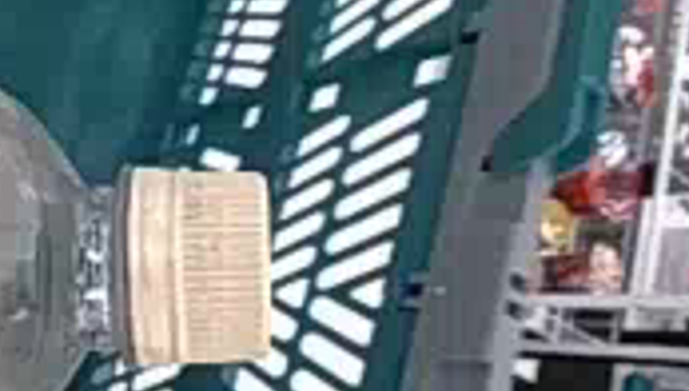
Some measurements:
The spot at <125, 57> vs the spot at <316, 273>, which is nearer the lens?
the spot at <316, 273>
How far is the spot at <125, 57> from the spot at <316, 273>, in centimetres?
approx. 19.3 cm
So how far is the spot at <432, 9> from the spot at <531, 21>, in centimetres?
approx. 5.1 cm
